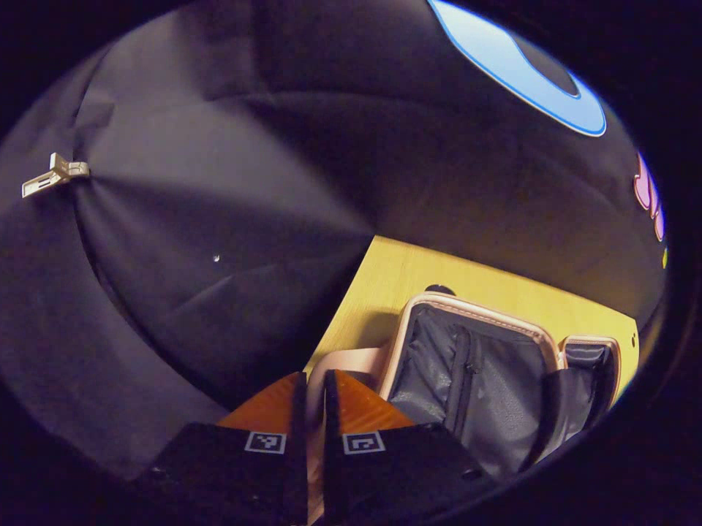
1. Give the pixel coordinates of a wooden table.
(406, 273)
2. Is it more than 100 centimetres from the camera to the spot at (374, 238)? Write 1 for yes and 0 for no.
0
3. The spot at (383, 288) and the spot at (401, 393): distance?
Just about 20.4 centimetres.
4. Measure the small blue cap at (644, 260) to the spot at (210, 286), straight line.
This image doesn't seem to have a small blue cap in it.
